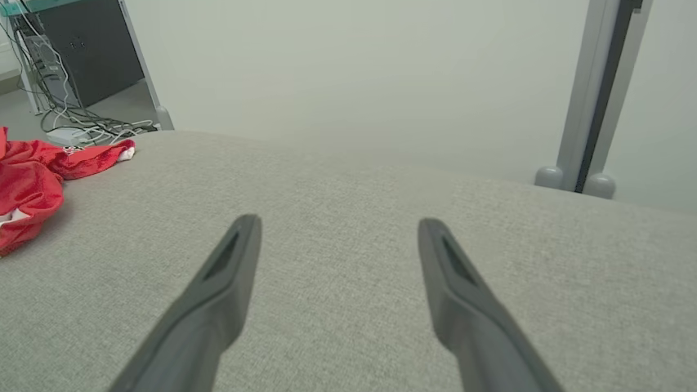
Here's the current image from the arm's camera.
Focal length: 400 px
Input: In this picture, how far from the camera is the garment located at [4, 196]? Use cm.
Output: I'd say 34.2 centimetres.
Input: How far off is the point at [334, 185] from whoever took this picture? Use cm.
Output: 39.3 centimetres from the camera.
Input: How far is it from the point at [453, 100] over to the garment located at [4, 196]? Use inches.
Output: About 23.2 inches, straight-line.
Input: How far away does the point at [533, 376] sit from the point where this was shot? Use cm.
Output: Looks like 6.4 centimetres.
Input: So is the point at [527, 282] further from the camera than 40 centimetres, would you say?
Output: No.
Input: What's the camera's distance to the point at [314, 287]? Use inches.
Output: Close to 10.6 inches.
